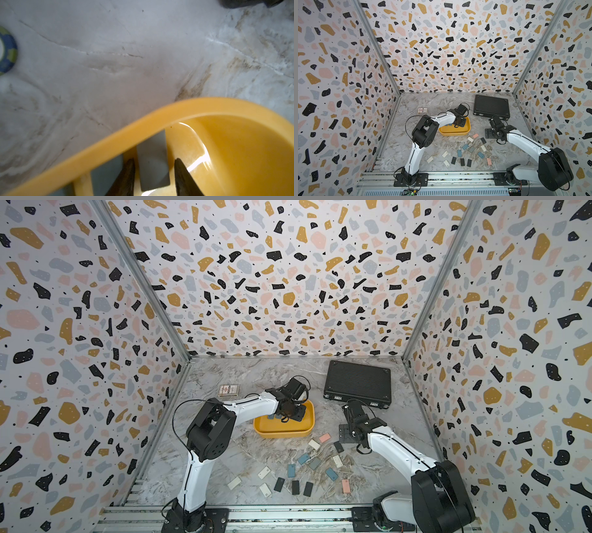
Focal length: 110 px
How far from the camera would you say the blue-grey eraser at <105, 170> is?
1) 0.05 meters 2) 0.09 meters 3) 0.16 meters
2
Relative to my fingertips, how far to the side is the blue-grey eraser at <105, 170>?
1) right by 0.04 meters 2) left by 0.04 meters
2
